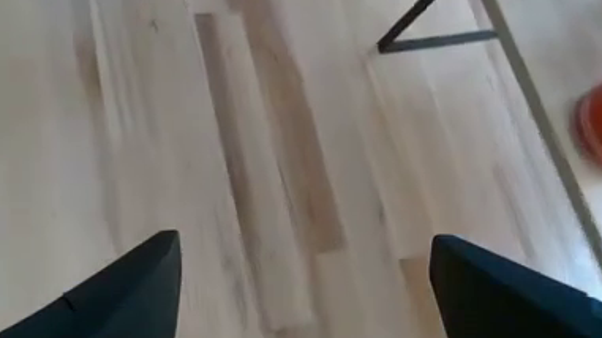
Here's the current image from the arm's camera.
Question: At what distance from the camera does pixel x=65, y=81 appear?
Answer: 39 centimetres.

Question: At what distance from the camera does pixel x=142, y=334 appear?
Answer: 8 centimetres.

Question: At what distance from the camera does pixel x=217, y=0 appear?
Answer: 47 centimetres.

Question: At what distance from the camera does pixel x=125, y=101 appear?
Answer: 41 centimetres.

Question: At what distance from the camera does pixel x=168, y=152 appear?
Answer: 41 centimetres.

